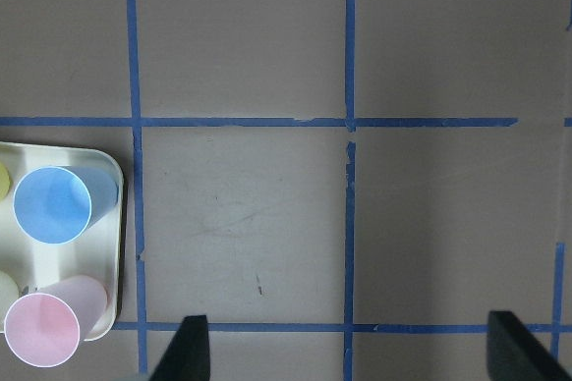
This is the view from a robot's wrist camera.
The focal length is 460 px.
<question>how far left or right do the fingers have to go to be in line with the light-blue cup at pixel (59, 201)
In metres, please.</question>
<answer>0.29 m left</answer>
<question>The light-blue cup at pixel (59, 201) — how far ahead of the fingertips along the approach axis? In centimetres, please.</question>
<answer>33 cm</answer>
